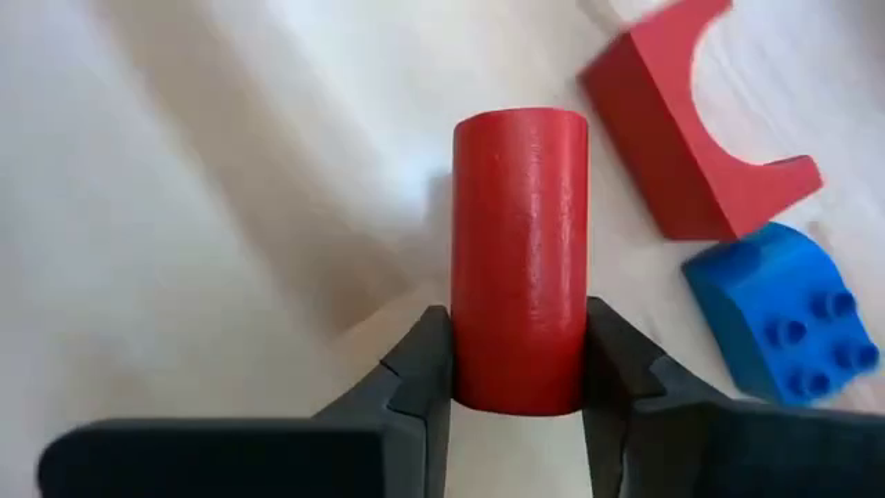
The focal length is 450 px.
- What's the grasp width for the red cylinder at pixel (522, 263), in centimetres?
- My estimate is 2.7 cm.
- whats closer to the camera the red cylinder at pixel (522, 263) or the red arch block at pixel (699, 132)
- The red cylinder, I think.
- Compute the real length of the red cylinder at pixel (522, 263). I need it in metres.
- 0.057 m end to end.
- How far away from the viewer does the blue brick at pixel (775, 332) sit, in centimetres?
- Around 12.1 cm.
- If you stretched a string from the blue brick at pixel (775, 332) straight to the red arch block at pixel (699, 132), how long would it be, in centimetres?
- Looks like 6.0 cm.
